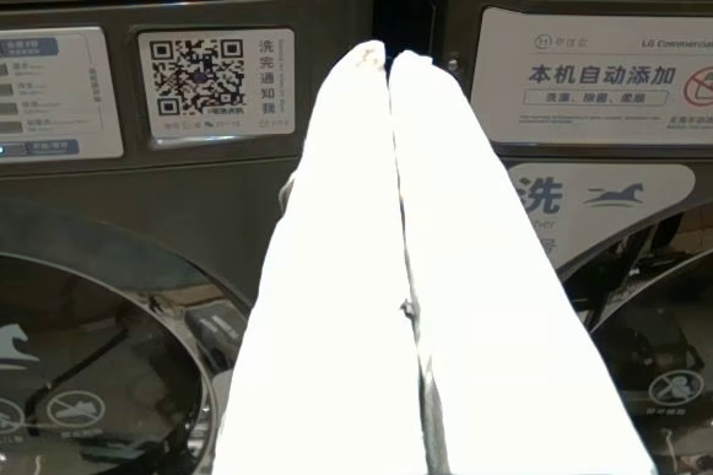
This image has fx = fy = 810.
Do you know how wide the QR label @ (217, 74) is? -> Approx. 10.0 centimetres
Find the depth of the QR label @ (217, 74). -> Approx. 54.5 centimetres
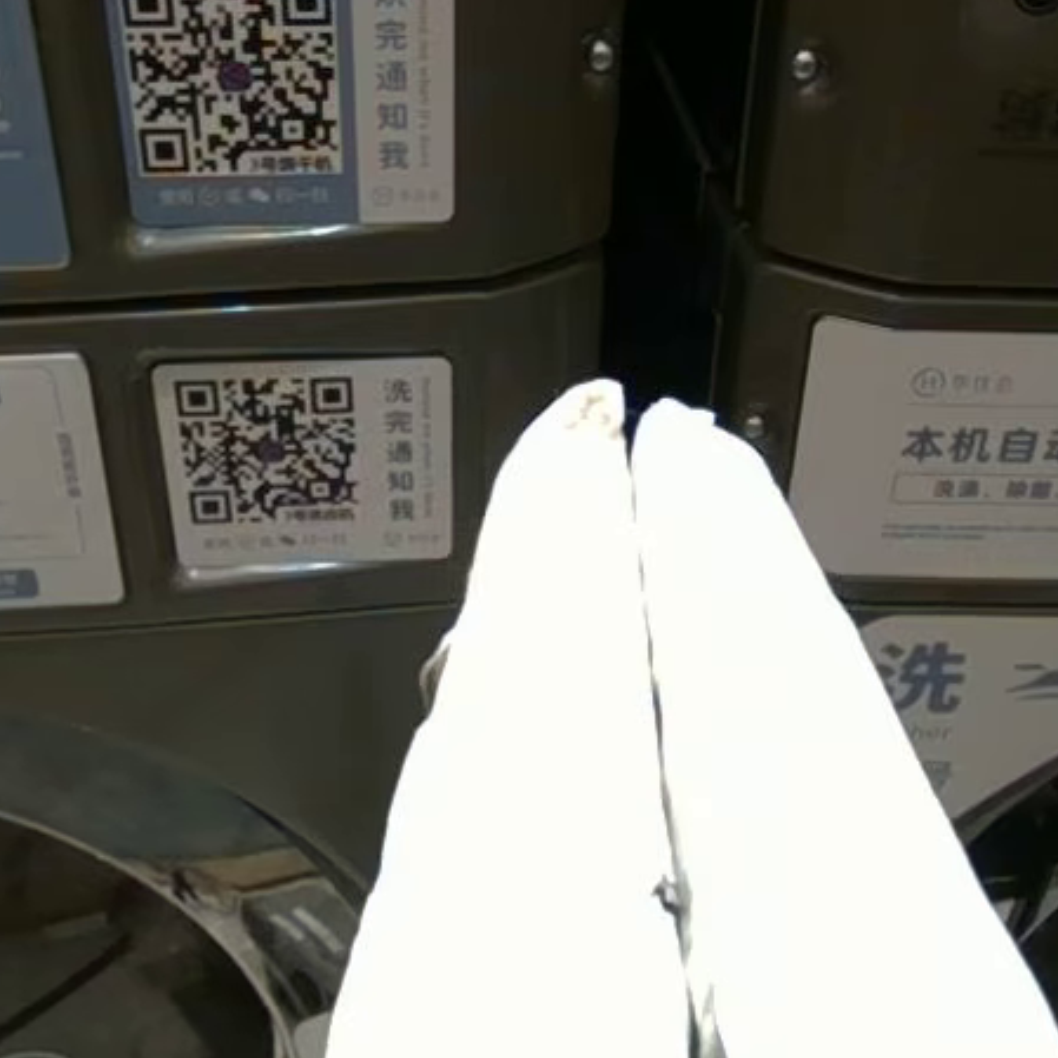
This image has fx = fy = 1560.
Find the depth of the QR label @ (302, 444). -> Approx. 54.6 centimetres
